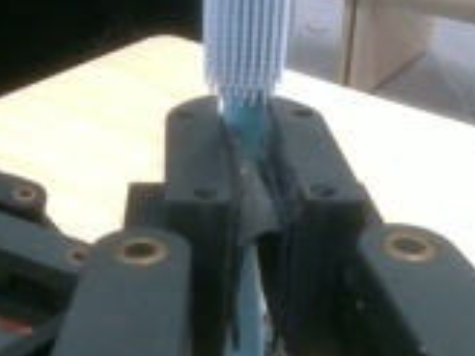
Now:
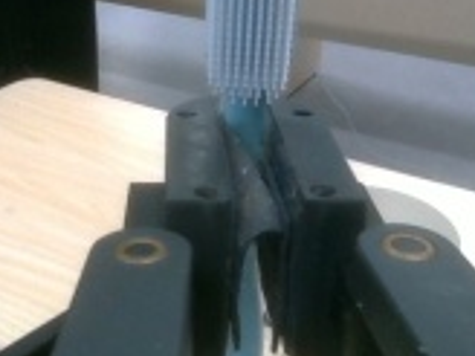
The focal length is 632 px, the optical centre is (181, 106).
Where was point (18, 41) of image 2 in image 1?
[127, 2]
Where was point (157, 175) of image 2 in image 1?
hidden
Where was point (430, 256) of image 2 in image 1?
on the gripper
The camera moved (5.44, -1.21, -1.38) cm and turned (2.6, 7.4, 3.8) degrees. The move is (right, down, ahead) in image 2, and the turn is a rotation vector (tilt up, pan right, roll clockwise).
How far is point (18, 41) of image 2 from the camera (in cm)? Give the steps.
Same point in image 1: (127, 2)
Lens distortion: small
Without the rotation = (127, 2) rotated by (-2.6, -7.4, -3.8) degrees = (38, 36)
Parallax in x = 38 - 18 = 20 px
Pixels from centre = 38 - 181 = -143 px
Depth = (focal length * move right - pixels from centre * move ahead) / parallax = (632 * 5.44 - (-143) * (-1.38)) / 20 = (3438.08 - 197.34) / 20 = 3240.74 / 20 = 162.0 cm
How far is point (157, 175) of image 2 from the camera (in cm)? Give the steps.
Same point in image 1: hidden, so can't triangulate
Depth by eye ≈ 51.5 cm
